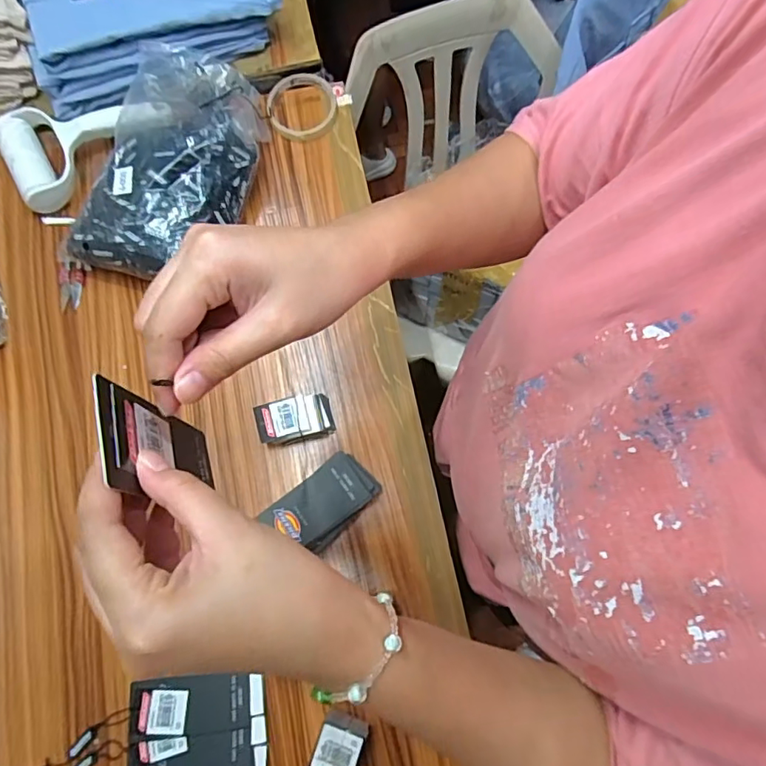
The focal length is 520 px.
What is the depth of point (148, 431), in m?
0.25
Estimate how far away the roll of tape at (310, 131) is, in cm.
63.6
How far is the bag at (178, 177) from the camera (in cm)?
58.3
